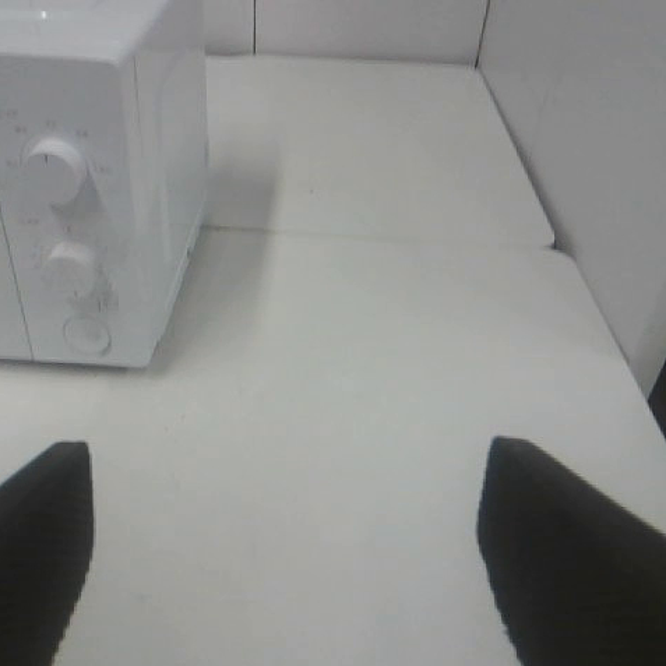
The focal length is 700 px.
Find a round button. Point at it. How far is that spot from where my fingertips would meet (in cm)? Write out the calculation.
Where the fingertips would meet: at (287, 489), depth ≈ 12.0 cm
Round button: at (85, 334), depth ≈ 53.5 cm
Ahead = object depth − fingertip depth = 53.5 − 12.0 = 41.5 cm
Right of the fingertips ≈ -15.4 cm
Down from the fingertips ≈ -1.1 cm
Straight-line distance = √(ahead² + right² + down²) = √(41.5² + (-15.4)² + (-1.1)²) = 44.3 cm
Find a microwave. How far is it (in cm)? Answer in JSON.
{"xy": [24, 138], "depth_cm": 43.9}
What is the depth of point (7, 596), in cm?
8.6
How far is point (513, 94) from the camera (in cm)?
99.6
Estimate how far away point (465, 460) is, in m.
0.51
